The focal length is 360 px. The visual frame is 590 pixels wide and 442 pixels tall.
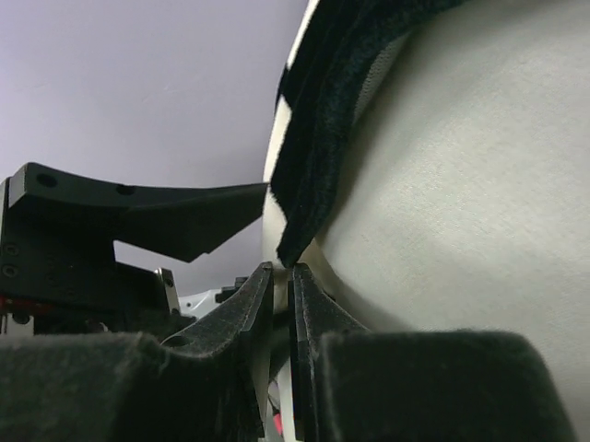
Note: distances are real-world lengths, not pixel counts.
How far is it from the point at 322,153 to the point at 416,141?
34 mm

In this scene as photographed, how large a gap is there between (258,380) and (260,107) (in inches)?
25.34

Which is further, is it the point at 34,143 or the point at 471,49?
the point at 34,143

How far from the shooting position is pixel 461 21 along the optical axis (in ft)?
0.27

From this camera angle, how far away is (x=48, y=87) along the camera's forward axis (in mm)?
549

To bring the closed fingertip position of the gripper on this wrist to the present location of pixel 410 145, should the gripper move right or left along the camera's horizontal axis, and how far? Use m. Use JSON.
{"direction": "right", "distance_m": 0.036}

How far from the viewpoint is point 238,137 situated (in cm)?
68.5

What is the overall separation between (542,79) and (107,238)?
0.18 meters

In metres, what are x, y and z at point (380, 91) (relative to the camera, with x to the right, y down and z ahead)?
(0.024, -0.039, 0.105)

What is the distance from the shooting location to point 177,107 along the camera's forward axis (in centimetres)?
62.3

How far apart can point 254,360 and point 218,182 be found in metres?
0.67

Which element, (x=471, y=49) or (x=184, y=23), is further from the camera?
(x=184, y=23)

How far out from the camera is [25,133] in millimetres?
566

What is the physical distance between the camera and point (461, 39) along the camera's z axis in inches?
3.28

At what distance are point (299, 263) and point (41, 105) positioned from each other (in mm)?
612

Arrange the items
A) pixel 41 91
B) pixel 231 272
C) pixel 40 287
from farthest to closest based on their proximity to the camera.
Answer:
pixel 231 272 > pixel 41 91 > pixel 40 287

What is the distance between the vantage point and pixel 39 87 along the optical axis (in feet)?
1.78

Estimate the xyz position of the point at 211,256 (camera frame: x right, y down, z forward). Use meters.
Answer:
(-0.191, 0.072, 0.798)

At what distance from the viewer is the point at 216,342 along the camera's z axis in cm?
7.2

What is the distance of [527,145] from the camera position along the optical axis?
0.235 feet

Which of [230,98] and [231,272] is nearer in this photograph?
[230,98]

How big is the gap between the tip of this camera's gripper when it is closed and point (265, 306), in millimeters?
46

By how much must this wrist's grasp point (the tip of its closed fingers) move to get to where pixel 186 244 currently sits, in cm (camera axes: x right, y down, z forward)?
(-5.7, -0.8, 5.5)

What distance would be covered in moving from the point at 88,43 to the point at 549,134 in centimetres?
64.8

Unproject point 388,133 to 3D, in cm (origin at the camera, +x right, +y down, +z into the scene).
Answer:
(2.6, -2.6, 10.3)

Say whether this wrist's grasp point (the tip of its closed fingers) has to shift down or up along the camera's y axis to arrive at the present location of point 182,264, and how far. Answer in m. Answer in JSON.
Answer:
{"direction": "down", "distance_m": 0.070}

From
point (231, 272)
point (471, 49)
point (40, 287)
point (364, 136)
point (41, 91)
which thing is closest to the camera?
point (471, 49)
